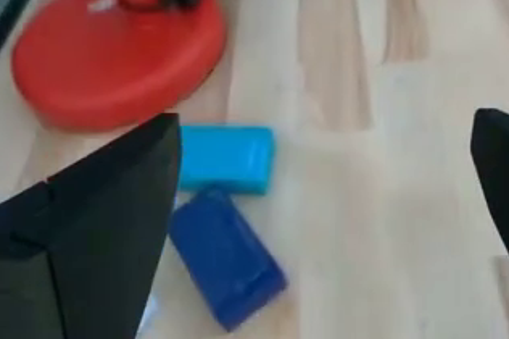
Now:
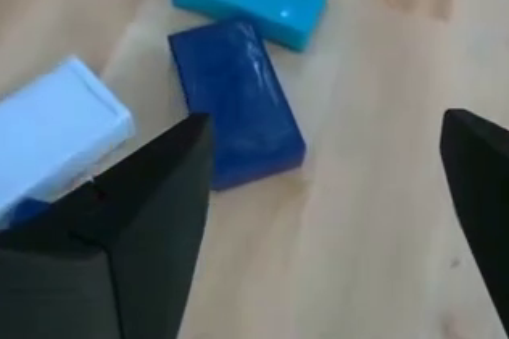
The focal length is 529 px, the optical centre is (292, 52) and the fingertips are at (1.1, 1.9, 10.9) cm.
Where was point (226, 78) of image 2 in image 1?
[210, 239]
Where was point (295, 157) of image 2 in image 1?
[279, 282]
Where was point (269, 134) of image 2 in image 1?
[254, 273]
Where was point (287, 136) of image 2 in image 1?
[267, 268]
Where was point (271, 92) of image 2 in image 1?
[246, 238]
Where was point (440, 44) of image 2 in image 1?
[371, 150]
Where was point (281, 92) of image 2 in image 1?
[253, 235]
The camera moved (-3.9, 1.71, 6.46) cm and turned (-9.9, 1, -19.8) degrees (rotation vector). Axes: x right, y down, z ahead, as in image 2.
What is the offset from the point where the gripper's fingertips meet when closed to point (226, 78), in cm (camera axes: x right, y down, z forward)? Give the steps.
Match in image 1: (210, 239)
Lens distortion: small
Corrected for the turn = (210, 239) rotated by (9.9, -1, 19.8) degrees = (163, 105)
Shift in x = 163 - 226 = -63 px
Pixels from centre = 163 - 292 = -129 px
Depth = (focal length * move right - pixels from centre * move ahead) / shift = (529 * (-3.9) - (-129) * 6.46) / (-63) = (-2063.1 - (-833.34)) / (-63) = -1229.76 / (-63) = 19.5 cm
Right of the camera = (x - centre x) * depth / focal length = (226 - 292) * 19.5 / 529 = -2.4 cm
Down from the camera = (y - centre y) * depth / focal length = (78 - 52) * 19.5 / 529 = 1.0 cm
From the fingertips = (right, down, depth) - fingertips = (-2.4, 1.0, 19.5) - (1.1, 1.9, 10.9) = (-3.5, -0.9, 8.6) cm
Between the fingers? no
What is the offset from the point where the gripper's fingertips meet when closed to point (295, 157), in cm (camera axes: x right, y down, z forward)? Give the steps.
Match in image 1: (279, 282)
Lens distortion: small
Corrected for the turn = (279, 282) rotated by (9.9, -1, 19.8) degrees = (213, 164)
Shift in x = 213 - 295 = -82 px
Pixels from centre = 213 - 292 = -79 px
Depth = (focal length * move right - pixels from centre * move ahead) / shift = (529 * (-3.9) - (-79) * 6.46) / (-82) = (-2063.1 - (-510.34)) / (-82) = -1552.76 / (-82) = 18.9 cm
Right of the camera = (x - centre x) * depth / focal length = (295 - 292) * 18.9 / 529 = 0.1 cm
Down from the camera = (y - centre y) * depth / focal length = (157 - 52) * 18.9 / 529 = 3.8 cm
From the fingertips = (right, down, depth) - fingertips = (0.1, 3.8, 18.9) - (1.1, 1.9, 10.9) = (-1.0, 1.9, 8.0) cm
Between the fingers? no
